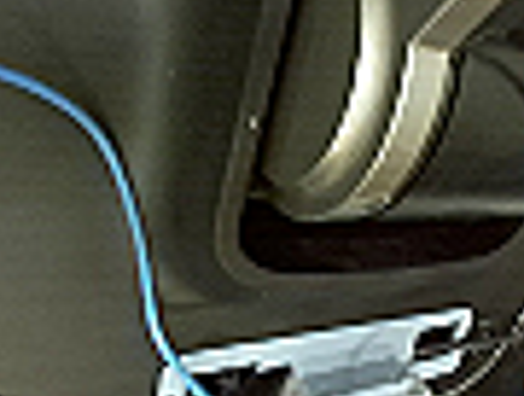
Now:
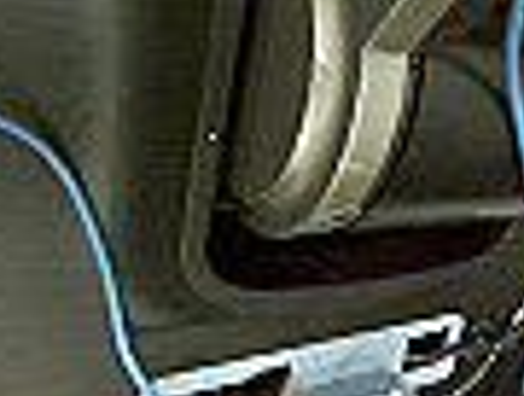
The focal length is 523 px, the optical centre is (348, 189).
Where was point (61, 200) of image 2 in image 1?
[101, 175]
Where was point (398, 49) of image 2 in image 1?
[442, 46]
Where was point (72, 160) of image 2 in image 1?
[116, 137]
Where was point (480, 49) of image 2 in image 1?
[516, 50]
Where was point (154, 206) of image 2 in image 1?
[191, 188]
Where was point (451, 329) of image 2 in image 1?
[460, 323]
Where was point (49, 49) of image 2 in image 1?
[103, 32]
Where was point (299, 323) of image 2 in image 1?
[319, 308]
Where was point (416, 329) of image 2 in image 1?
[422, 322]
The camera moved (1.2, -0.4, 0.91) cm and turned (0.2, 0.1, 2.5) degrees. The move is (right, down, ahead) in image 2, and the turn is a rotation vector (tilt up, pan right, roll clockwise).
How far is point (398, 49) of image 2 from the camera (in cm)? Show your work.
In image 1: (442, 46)
Lens distortion: small
Without the rotation = (442, 46) rotated by (-0.2, -0.1, -2.5) degrees = (435, 44)
Shift in x = 435 - 398 = 37 px
Pixels from centre = 435 - 348 = 87 px
Depth = (focal length * move right - pixels from centre * move ahead) / shift = (523 * 1.2 - 87 * 0.91) / 37 = (627.6 - 79.17) / 37 = 548.43 / 37 = 14.8 cm
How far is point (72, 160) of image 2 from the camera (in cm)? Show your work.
In image 1: (116, 137)
Lens distortion: small
Without the rotation = (116, 137) rotated by (-0.2, -0.1, -2.5) degrees = (113, 149)
Shift in x = 113 - 72 = 41 px
Pixels from centre = 113 - 348 = -235 px
Depth = (focal length * move right - pixels from centre * move ahead) / shift = (523 * 1.2 - (-235) * 0.91) / 41 = (627.6 - (-213.85)) / 41 = 841.45 / 41 = 20.5 cm
